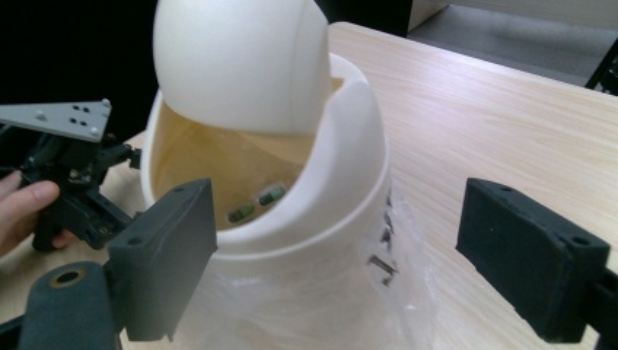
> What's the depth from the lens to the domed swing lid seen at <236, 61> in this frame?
approx. 11.5 cm
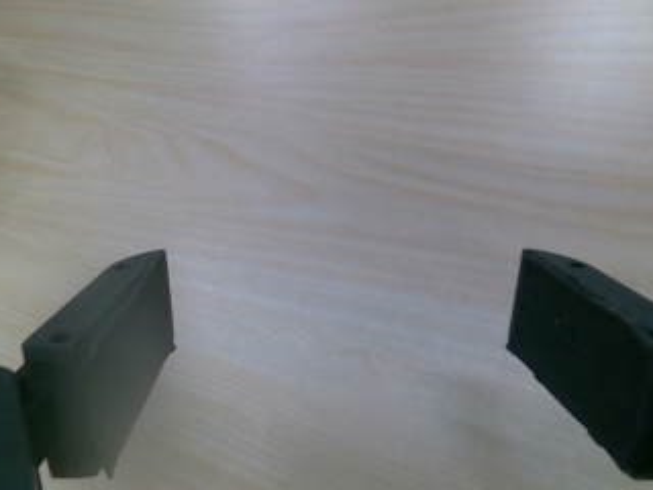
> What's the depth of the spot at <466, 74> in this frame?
approx. 20.6 cm
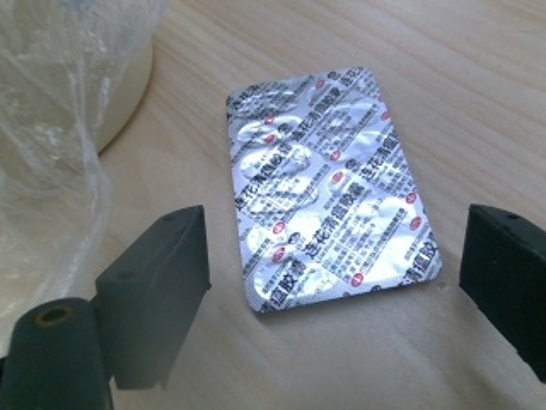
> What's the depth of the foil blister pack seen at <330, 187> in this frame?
approx. 11.8 cm
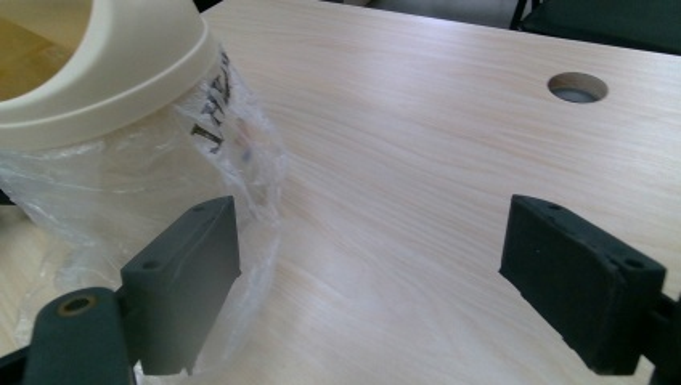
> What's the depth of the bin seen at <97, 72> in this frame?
approx. 15.4 cm
